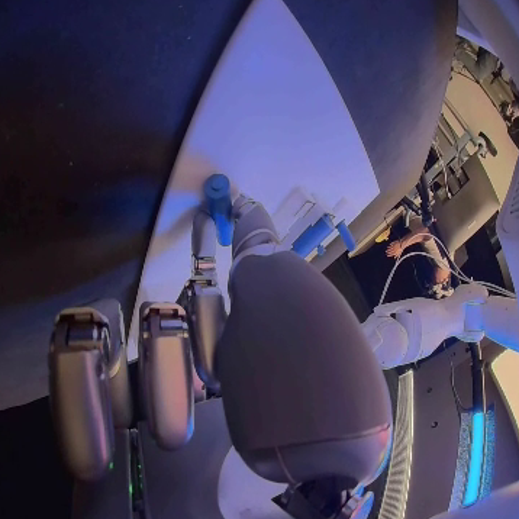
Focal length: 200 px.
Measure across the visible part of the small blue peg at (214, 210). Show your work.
Physical size ≈ 1.7 cm
Edge pixels: (205, 210), (232, 210)
Apparent size = 232 − 205 = 27 px
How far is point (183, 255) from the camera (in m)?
0.151
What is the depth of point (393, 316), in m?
0.331
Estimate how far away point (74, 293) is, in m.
0.109
